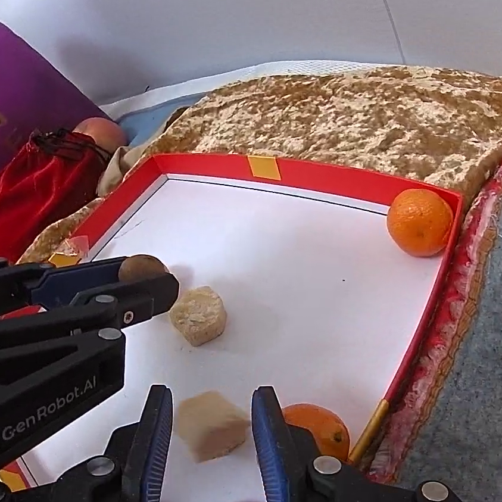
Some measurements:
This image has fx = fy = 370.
Would rotating the camera to the right push the red pouch further from the centre of view?
A) no
B) yes
B
Stretching a string straight from the camera to each, which of the red pouch or the pale chunk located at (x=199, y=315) needs more string?
A) the red pouch
B) the pale chunk
A
From the camera's angle, does the red pouch head right if it's pushed at the pale chunk?
A) no
B) yes
B
If you ran a tape measure from the lens to each object, which of the pale chunk or the red pouch would give the smaller reading?
A) the red pouch
B) the pale chunk
B
